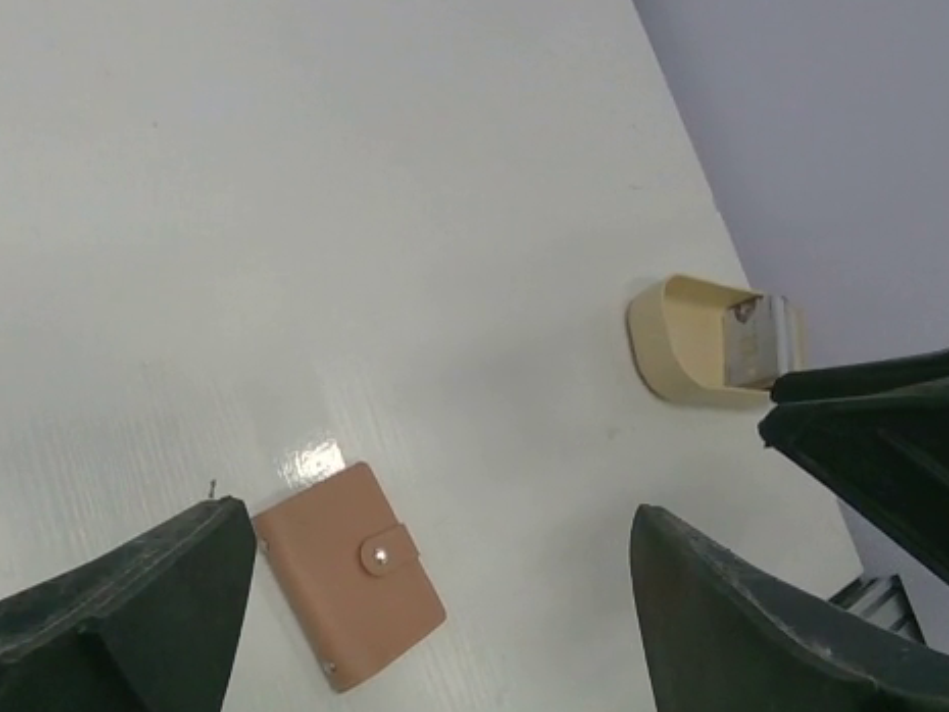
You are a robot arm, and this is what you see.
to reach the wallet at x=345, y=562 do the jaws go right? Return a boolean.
False
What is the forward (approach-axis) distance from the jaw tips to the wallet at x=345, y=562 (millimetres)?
The wallet at x=345, y=562: 133mm.
